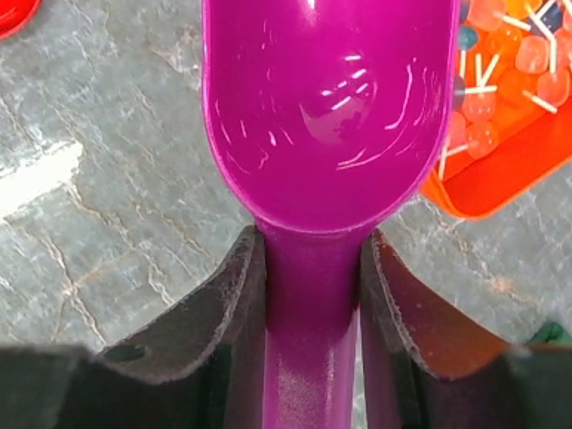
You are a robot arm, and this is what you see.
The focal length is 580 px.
distance point (x=119, y=51) to point (x=516, y=45) (centimeters): 22
point (x=568, y=339) → point (x=300, y=48) length (centimeters): 36
further back: point (x=381, y=48) or point (x=25, y=200): point (x=25, y=200)
point (x=516, y=45) depth (from camera) (centimeters): 32
point (x=300, y=48) depth (centimeters): 13
